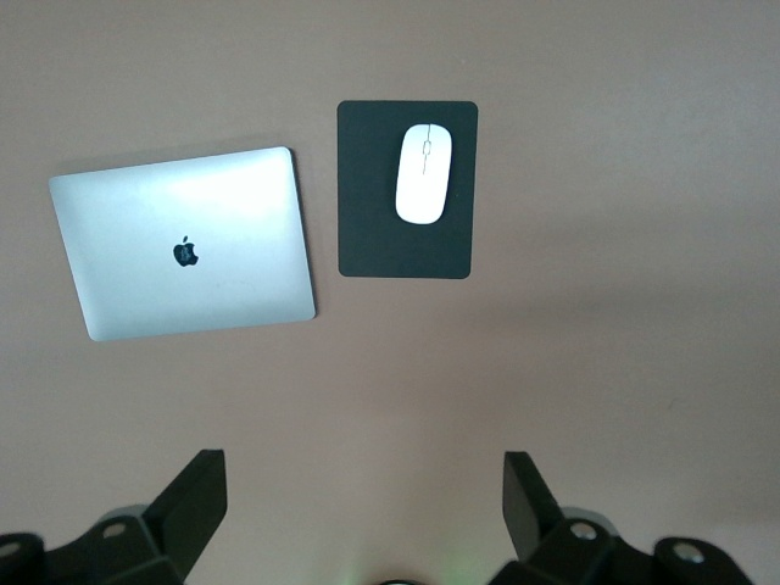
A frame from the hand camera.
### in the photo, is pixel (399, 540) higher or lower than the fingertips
Lower

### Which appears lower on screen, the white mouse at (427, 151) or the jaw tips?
The jaw tips

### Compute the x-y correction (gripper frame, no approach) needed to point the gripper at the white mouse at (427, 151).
Right: 1.9 in / up: 7.7 in

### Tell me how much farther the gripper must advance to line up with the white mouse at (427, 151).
15.5 in

